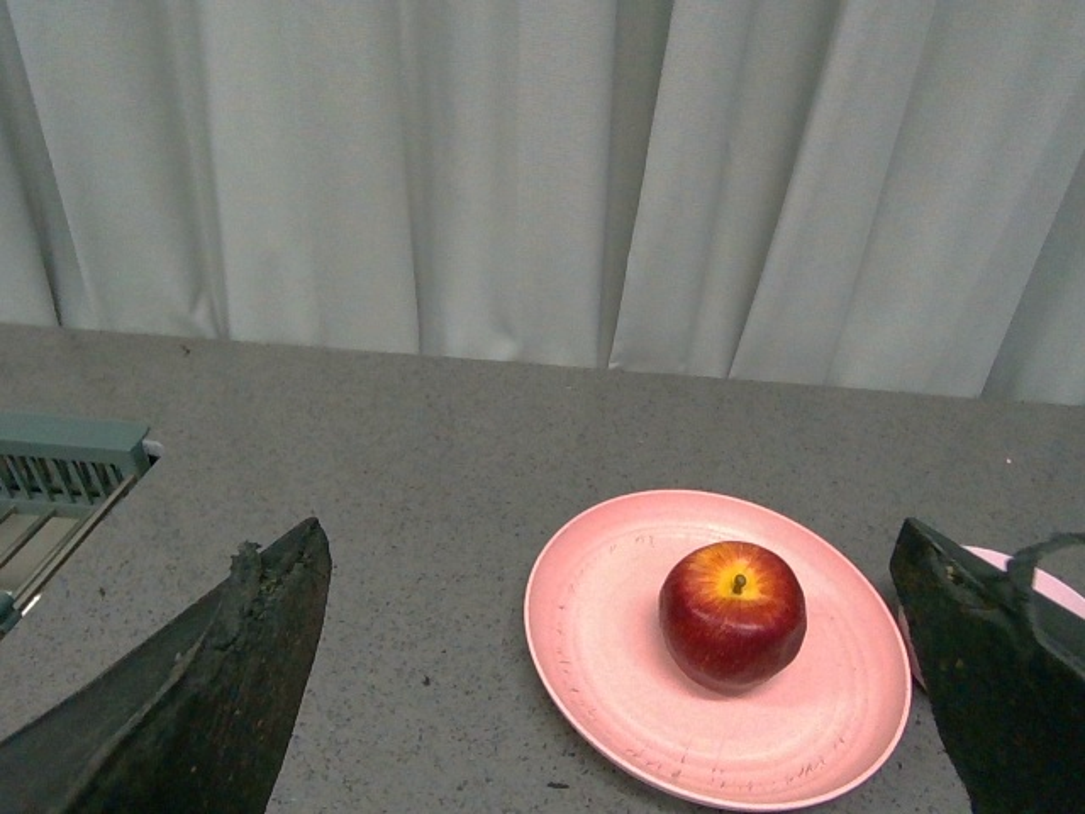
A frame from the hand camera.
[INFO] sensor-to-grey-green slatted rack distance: 58.8 centimeters.
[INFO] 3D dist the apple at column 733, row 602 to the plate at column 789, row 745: 8.6 centimeters.
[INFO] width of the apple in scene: 8.1 centimeters.
